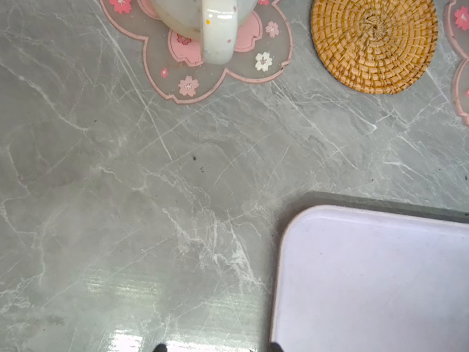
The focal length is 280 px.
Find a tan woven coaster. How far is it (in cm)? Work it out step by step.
Position in the image: (374, 30)
Edges: (311, 26), (437, 26)
Size in pixels = 437 - 311 = 126 px
Physical size ≈ 10.8 cm
Depth = focal length · physical size / size in pixels = 280 · 10.8 / 126 = 24.0 cm
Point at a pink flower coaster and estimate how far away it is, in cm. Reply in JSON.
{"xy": [185, 80], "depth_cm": 21.6}
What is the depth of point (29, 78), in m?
0.208
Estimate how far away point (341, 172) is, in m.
0.225
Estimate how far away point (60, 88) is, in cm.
20.9
